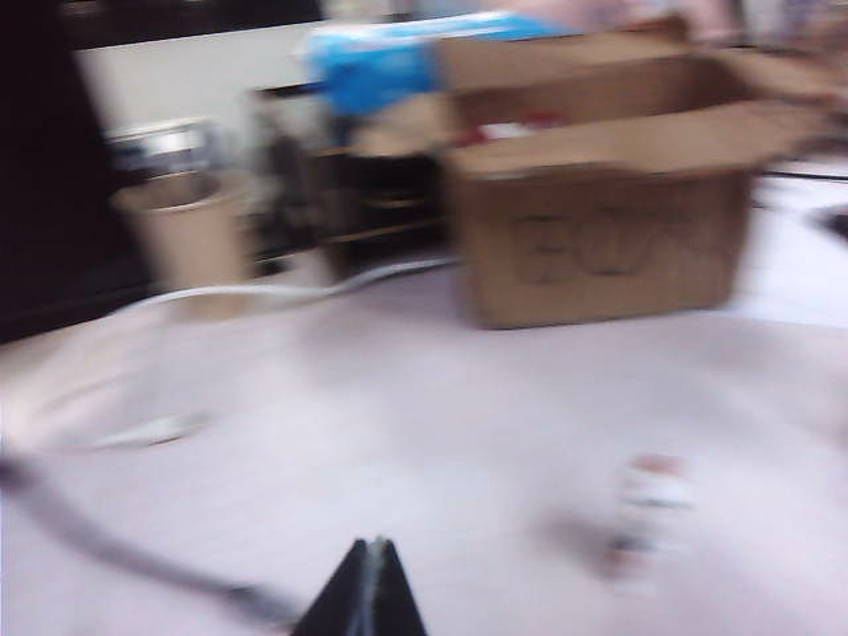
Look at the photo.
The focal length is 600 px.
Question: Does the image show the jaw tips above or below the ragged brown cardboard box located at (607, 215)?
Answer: Below.

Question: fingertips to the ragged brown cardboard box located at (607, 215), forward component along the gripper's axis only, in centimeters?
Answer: About 28.8cm.

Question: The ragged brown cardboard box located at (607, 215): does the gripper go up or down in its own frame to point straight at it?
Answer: Down.

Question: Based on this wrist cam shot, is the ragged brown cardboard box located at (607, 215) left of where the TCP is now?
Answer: No.

